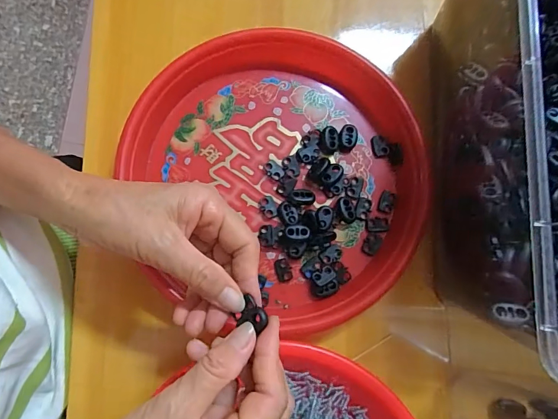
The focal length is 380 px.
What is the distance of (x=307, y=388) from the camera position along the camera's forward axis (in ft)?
0.967

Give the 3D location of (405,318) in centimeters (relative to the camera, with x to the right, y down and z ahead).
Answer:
(14.0, 12.2, 44.4)

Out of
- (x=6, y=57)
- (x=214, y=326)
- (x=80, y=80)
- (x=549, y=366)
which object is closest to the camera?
(x=549, y=366)

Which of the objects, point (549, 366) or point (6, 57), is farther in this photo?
point (6, 57)

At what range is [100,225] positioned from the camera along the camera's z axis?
21.6 cm

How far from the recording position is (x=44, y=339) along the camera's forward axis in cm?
26.8

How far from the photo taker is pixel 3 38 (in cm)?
84.9

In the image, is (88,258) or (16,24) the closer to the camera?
(88,258)

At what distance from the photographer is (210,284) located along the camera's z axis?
0.731 ft

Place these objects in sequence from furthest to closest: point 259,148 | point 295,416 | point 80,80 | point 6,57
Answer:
point 6,57
point 80,80
point 259,148
point 295,416

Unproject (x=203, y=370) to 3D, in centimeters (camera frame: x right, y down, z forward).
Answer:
(-4.1, 8.7, 20.4)

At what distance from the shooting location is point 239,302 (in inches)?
9.16

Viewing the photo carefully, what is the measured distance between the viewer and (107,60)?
40.3cm

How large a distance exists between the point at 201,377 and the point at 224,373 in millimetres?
13

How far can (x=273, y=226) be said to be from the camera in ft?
1.032

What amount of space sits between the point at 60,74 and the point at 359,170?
0.823 meters

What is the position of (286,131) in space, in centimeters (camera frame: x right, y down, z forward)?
(0.6, -6.7, 33.2)

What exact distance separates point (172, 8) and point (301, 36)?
14.4 cm

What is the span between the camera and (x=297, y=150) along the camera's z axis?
32.9 cm

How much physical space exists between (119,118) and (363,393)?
1.225 ft

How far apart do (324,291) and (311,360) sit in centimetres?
5.3

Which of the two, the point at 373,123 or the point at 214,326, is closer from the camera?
the point at 214,326

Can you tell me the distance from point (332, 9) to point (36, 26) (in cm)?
82.3
